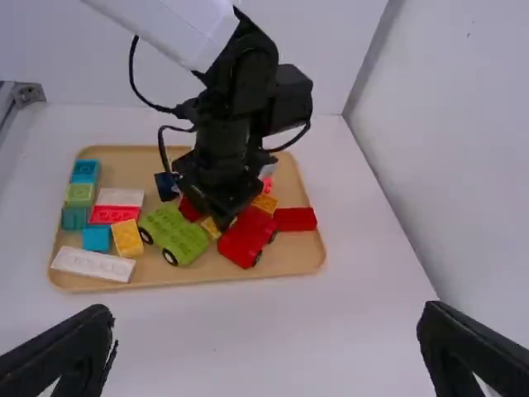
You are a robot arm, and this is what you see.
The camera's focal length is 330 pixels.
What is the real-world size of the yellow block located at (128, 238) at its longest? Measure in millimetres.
about 53 millimetres
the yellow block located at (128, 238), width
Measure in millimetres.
about 34 millimetres
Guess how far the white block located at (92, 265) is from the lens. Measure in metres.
about 0.41 metres
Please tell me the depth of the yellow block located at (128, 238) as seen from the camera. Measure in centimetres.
about 44 centimetres
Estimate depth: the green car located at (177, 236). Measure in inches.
about 18 inches
